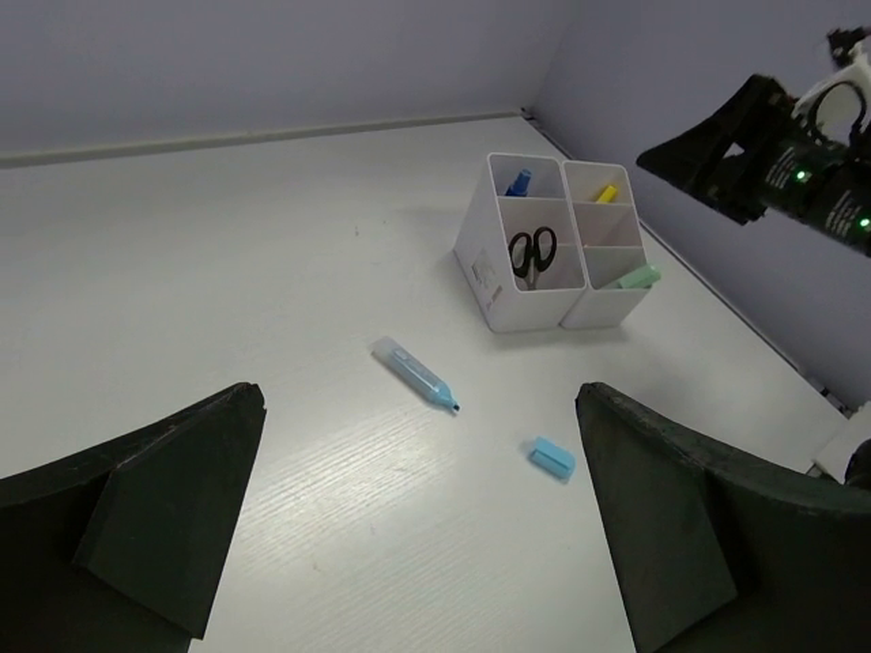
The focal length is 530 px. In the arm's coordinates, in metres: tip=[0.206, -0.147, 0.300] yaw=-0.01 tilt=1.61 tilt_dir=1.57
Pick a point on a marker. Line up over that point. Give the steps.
Marker: at (411, 372)
Going straight down, the gripper lands at: (312, 630)
Gap right in the picture ≈ 0.060 m
Gap up in the picture ≈ 0.224 m
Picture right, in the arm's axes = (cos(yaw), sin(yaw)) = (cos(-0.01), sin(-0.01)) = (1.000, -0.010)
Picture up, in the arm's axes = (-sin(yaw), cos(yaw)) = (0.010, 1.000)
Move = gap right · picture right + gap up · picture up = 0.060 · (1.000, -0.010) + 0.224 · (0.010, 1.000) = (0.062, 0.223) m
Target = tip + move = (0.206, -0.147) + (0.062, 0.223) = (0.268, 0.076) m
Distance to move = √(0.062² + 0.223²) = 0.231 m
Lined up before the move (within 0.02 m)? 0.231 ≥ 0.02, so no
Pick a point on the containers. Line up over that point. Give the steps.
Containers: at (545, 306)
Going straight down, the gripper lands at: (312, 630)
Gap right in the picture ≈ 0.197 m
Gap up in the picture ≈ 0.318 m
Picture right, in the arm's axes = (cos(yaw), sin(yaw)) = (cos(-0.01), sin(-0.01)) = (1.000, -0.010)
Picture up, in the arm's axes = (-sin(yaw), cos(yaw)) = (0.010, 1.000)
Move = gap right · picture right + gap up · picture up = 0.197 · (1.000, -0.010) + 0.318 · (0.010, 1.000) = (0.200, 0.316) m
Target = tip + move = (0.206, -0.147) + (0.200, 0.316) = (0.406, 0.169) m
Distance to move = √(0.200² + 0.316²) = 0.374 m
Lined up before the move (within 0.02 m)? 0.374 ≥ 0.02, so no
